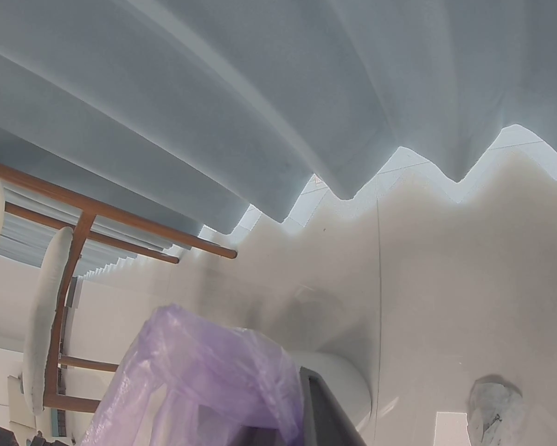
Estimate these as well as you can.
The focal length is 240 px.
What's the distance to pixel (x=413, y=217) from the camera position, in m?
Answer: 0.412 m
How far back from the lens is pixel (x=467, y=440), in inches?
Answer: 7.7 in
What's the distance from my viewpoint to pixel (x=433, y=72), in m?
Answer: 0.214 m
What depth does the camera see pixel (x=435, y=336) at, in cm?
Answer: 30.5 cm
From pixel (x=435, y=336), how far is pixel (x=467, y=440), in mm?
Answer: 175 mm
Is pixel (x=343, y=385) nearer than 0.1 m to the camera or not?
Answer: no
